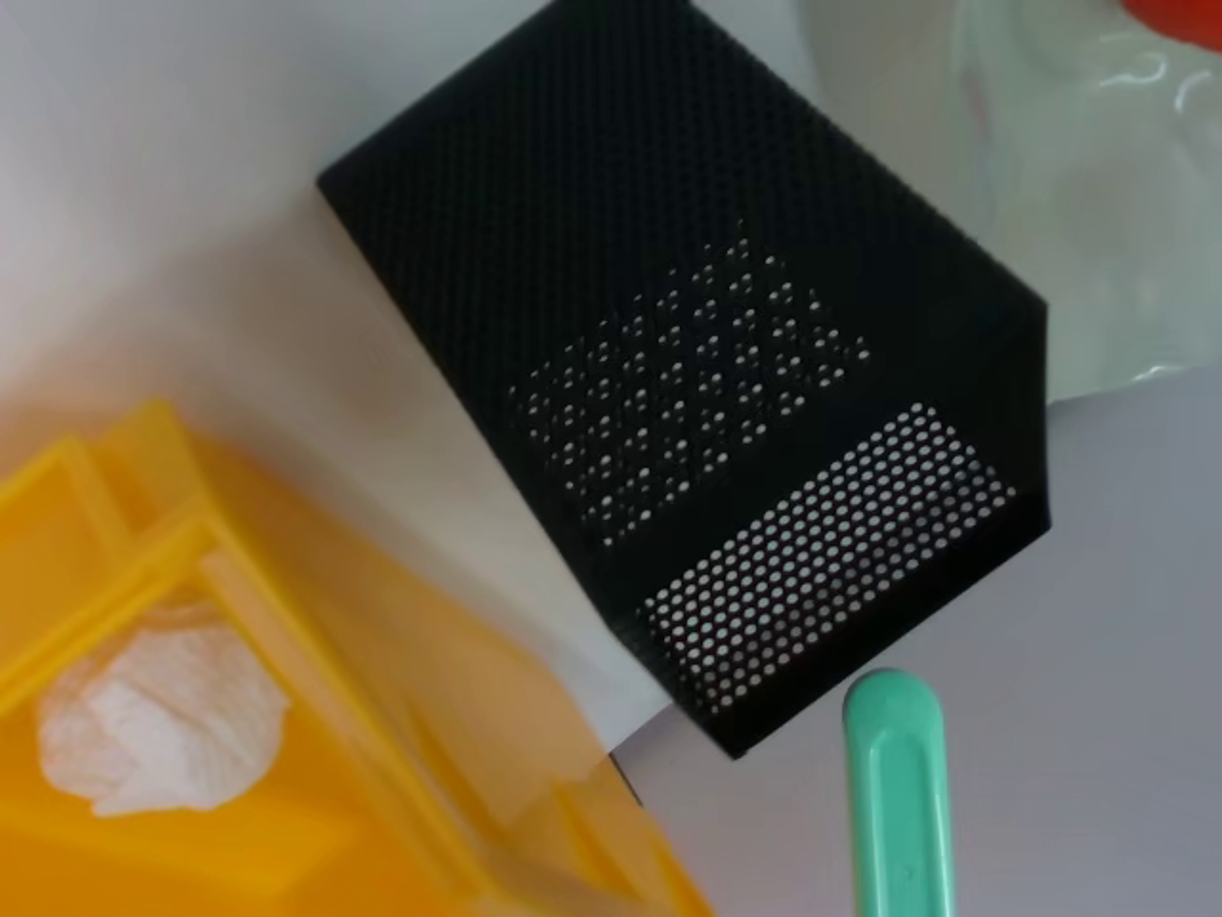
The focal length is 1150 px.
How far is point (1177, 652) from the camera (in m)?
0.383
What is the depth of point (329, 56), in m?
0.197
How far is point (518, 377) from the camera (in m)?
0.174
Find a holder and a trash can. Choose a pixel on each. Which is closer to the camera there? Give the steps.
Holder: pixel (726, 383), depth ≈ 16.0 cm
Trash can: pixel (249, 864), depth ≈ 35.5 cm
Depths: 16.0 < 35.5
Closer to the camera: holder
